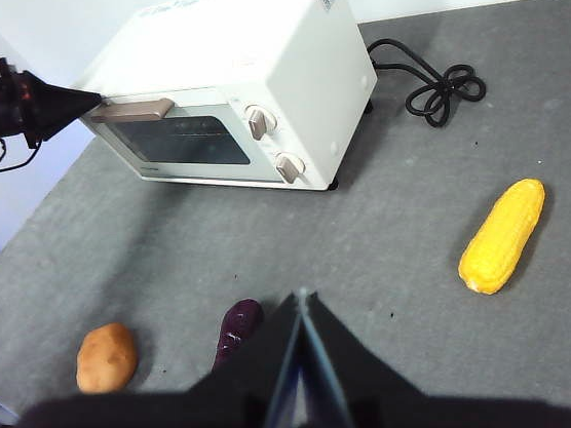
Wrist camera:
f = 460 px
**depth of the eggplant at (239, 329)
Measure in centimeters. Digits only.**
49.0

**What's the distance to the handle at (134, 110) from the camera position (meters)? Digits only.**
0.562

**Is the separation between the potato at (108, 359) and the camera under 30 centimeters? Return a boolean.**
False

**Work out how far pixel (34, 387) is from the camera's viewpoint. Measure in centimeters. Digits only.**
63.2

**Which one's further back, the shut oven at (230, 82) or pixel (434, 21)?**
pixel (434, 21)

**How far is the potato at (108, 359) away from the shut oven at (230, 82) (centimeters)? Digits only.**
33.7

